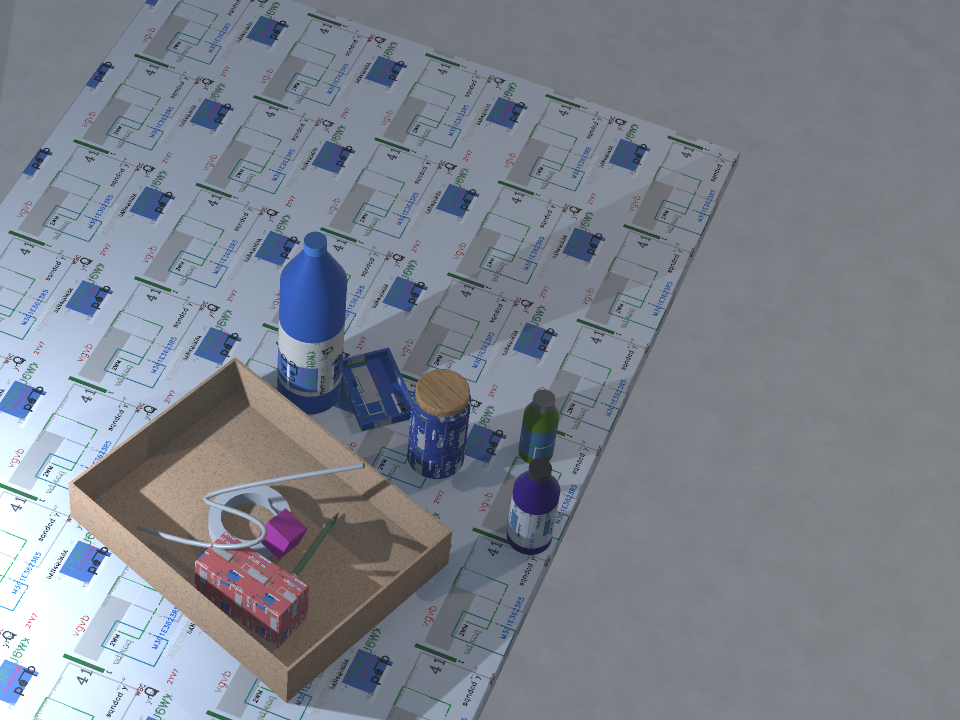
(1) The spot at pixel (392, 357) from the jar at (439, 424), distance? Roughly is fine.
Solution: About 24 cm.
(2) What is the distance between the camera and the cube at (283, 533)? Roughly is fine.
Solution: About 328 cm.
(3) Work out how far the spot at pixel (104, 53) is from the camera's viewpoint. Roughly is fine.
Solution: About 515 cm.
(4) For this image, determine the depth of the jar at (439, 424). Roughly is fine.
Solution: About 334 cm.
(5) Determine the distance from the bottle at (539, 427) to the cube at (283, 533). Roughly is fine.
Solution: About 38 cm.
(6) Please report the distance between the lens and the pencil at (314, 546). Roughly is fine.
Solution: About 334 cm.
(7) depth of the bottle at (539, 427)
Roughly is fine.
Solution: About 340 cm.
(8) hey which is further back, the spot at pixel (888, 31) or the spot at pixel (392, 357)
Solution: The spot at pixel (888, 31).
